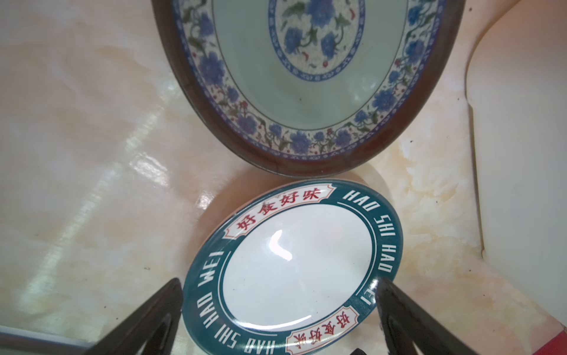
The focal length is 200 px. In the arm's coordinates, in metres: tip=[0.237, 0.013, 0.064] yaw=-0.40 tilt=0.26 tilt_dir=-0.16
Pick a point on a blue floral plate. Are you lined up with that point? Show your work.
Blue floral plate: pixel (306, 91)
Where the gripper would land: (259, 225)
Offset right in the image ≈ 0.032 m
Offset up in the image ≈ 0.080 m
Image right, in the arm's axes = (cos(yaw), sin(yaw)) = (cos(-0.40), sin(-0.40)) = (0.921, -0.389)
Image up, in the arm's axes = (-sin(yaw), cos(yaw)) = (0.389, 0.921)
Move = offset right × image right + offset up × image up = 0.032 × (0.921, -0.389) + 0.080 × (0.389, 0.921) = (0.061, 0.061) m
Target = tip + move = (0.237, 0.013) + (0.061, 0.061) = (0.298, 0.074) m
Distance to move = √(0.061² + 0.061²) = 0.086 m
Lined up (within 0.02 m)? 0.086 ≥ 0.02, so no
